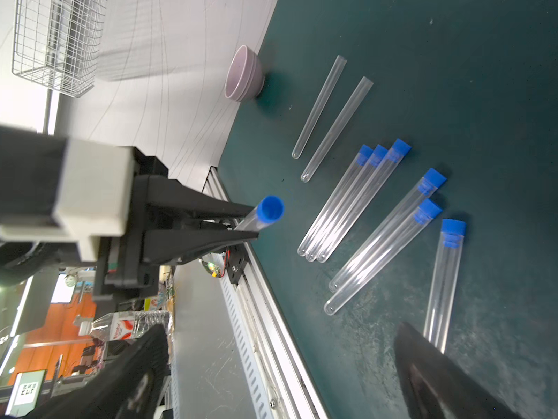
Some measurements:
Tell me the distance from the camera to the blue stopper at (270, 207). Answer in m. A rough figure will do.
0.15 meters
